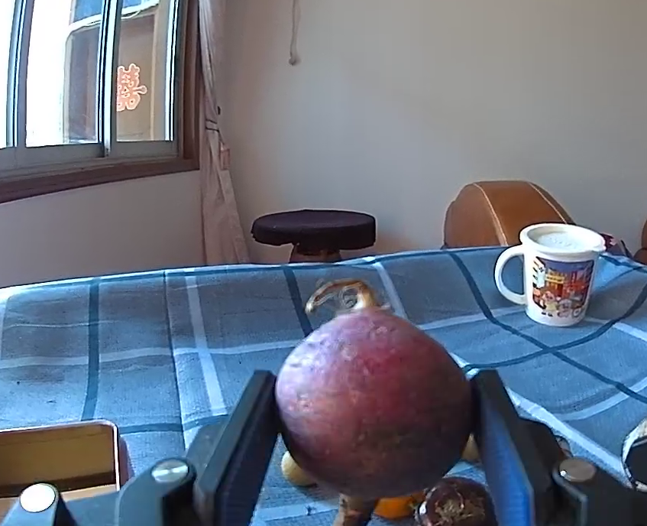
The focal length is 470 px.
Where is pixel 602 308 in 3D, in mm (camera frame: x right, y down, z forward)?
(328, 55, 481)

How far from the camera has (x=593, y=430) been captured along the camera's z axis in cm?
27.2

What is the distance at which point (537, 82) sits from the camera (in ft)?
7.39

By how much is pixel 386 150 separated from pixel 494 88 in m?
0.71

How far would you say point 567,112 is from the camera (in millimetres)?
2254

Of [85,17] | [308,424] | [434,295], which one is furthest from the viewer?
[85,17]

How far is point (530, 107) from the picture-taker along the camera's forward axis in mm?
2298

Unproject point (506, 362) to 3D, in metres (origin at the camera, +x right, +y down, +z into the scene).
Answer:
(0.165, 0.091, 0.394)

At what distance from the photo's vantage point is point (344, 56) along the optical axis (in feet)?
8.02

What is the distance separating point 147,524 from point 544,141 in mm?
2679

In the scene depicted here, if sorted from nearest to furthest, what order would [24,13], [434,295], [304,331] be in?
[304,331]
[434,295]
[24,13]

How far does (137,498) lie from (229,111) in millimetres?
2775

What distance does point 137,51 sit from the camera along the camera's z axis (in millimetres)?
1976

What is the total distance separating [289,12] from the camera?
2440 mm

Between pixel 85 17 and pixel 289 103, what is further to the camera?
pixel 289 103

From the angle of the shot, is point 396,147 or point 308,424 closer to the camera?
point 308,424

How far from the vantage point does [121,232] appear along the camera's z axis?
5.905ft

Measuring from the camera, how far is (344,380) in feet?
0.32

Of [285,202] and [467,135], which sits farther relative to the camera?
[285,202]

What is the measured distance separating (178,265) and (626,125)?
2591 mm

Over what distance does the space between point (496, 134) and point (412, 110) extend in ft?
1.57

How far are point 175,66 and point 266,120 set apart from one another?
2.112 feet

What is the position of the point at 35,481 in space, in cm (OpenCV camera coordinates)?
(-17.8, 13.0, 22.1)
